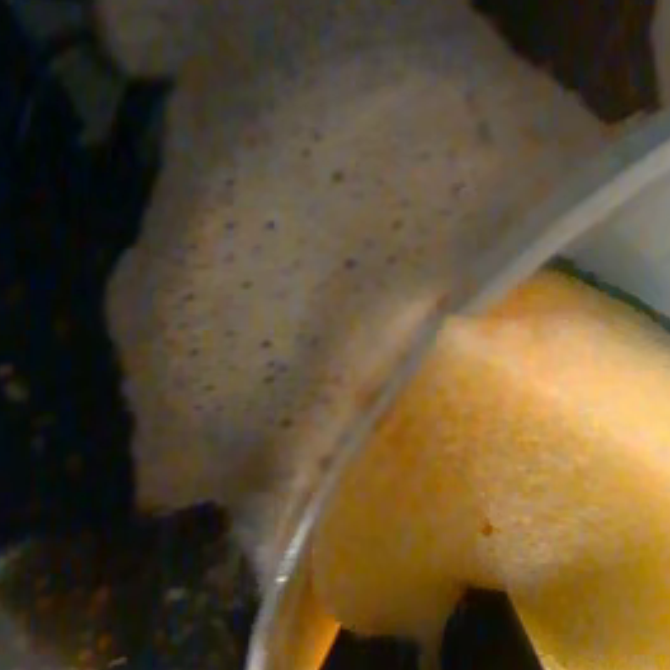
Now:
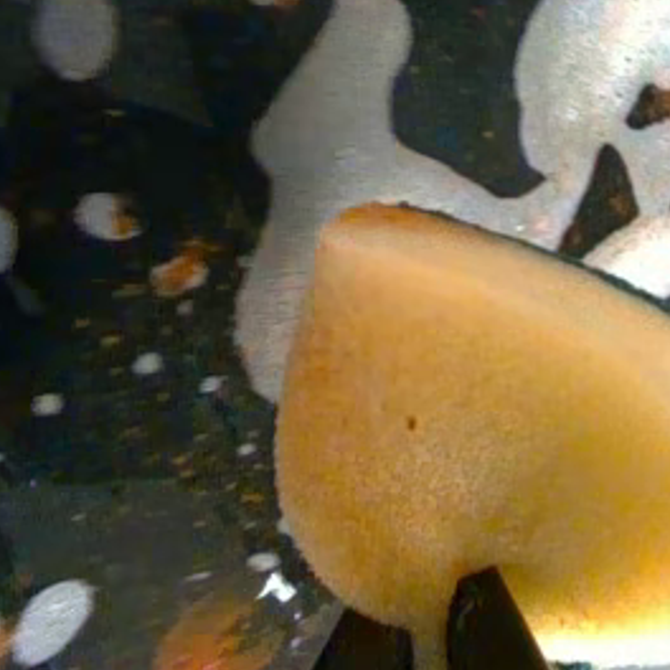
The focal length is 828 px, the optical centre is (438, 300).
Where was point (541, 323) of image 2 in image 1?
moved
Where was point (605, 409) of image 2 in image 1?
moved
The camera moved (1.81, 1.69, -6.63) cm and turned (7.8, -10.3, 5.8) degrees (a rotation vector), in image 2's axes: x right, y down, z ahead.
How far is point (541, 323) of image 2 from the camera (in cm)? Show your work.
In image 1: it moved, so can't triangulate
Depth by eye ≈ 8.4 cm
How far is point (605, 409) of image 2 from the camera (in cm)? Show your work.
In image 1: it moved, so can't triangulate
Depth by eye ≈ 8.4 cm
